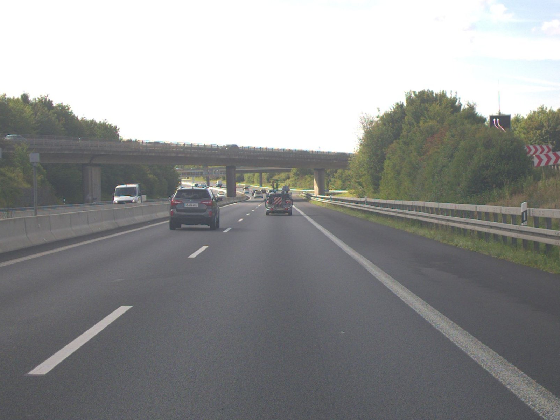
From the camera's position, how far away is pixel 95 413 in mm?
8265

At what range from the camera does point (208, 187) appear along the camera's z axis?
46.4 meters

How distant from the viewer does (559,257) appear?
2630 centimetres

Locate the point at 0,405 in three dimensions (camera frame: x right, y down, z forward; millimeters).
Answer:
(-1973, 1371, 8493)

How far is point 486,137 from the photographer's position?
62.2 meters

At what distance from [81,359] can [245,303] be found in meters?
5.54

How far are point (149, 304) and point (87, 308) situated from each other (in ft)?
3.10

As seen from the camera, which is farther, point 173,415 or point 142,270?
point 142,270

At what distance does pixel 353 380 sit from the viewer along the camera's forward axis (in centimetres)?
980

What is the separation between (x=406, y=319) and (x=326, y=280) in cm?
572

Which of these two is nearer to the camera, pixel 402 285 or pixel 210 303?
pixel 210 303

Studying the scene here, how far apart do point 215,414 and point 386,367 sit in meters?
2.50

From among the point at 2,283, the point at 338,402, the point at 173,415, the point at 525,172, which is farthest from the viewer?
the point at 525,172

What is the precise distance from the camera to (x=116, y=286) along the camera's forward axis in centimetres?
1903

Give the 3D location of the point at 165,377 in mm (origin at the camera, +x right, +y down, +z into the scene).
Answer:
(-939, 1364, 9828)

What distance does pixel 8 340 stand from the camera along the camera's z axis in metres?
12.3

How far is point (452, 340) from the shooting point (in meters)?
12.4

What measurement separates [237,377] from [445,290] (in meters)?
9.44

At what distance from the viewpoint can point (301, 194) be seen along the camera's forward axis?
78.6 m

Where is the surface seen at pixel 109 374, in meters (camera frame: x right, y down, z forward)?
(-1.42, 1.35, 9.98)

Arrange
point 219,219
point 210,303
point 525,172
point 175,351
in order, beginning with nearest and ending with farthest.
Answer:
1. point 175,351
2. point 210,303
3. point 219,219
4. point 525,172

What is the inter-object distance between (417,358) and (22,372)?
3501 millimetres

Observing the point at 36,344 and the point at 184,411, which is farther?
the point at 36,344
